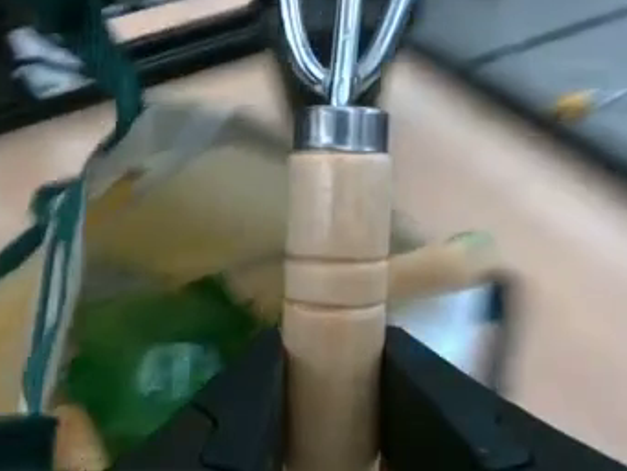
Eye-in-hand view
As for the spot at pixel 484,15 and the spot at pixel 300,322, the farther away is the spot at pixel 484,15.
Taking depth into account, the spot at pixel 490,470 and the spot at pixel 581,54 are 2567 millimetres apart.
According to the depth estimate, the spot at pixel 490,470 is 61 millimetres from the camera.
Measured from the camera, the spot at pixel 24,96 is 517 millimetres away.
